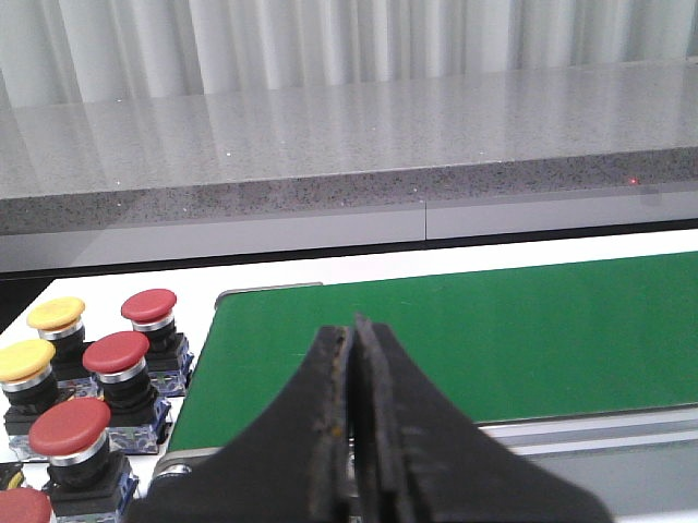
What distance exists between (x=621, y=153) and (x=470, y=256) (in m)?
0.183

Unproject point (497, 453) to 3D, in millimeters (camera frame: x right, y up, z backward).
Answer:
(19, -27, -68)

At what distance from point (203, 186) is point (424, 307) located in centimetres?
29.9

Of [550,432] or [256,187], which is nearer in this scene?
[550,432]

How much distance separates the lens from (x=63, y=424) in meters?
0.271

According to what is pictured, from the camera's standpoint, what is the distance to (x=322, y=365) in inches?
3.86

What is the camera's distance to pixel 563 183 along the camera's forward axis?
56.1 cm

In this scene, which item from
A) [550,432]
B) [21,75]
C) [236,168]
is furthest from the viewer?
[21,75]

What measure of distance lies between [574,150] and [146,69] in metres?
0.802

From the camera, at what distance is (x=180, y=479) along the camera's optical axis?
61 millimetres

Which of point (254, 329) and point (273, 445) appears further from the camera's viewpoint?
point (254, 329)

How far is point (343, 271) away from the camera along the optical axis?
0.557 metres

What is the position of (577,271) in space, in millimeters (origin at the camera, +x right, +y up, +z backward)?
(162, -25, -384)

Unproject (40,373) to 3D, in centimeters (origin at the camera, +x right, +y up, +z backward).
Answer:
(-18.8, -8.2, -32.7)

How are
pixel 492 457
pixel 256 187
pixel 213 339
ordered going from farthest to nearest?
pixel 256 187 → pixel 213 339 → pixel 492 457

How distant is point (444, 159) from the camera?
56.4cm

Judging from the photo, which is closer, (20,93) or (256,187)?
(256,187)

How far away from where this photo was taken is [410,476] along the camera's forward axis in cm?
6.4

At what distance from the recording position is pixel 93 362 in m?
0.318

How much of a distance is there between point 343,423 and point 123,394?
0.950ft

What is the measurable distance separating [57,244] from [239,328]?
0.342 m

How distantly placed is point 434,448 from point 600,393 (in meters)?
0.236

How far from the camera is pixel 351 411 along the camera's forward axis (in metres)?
0.110
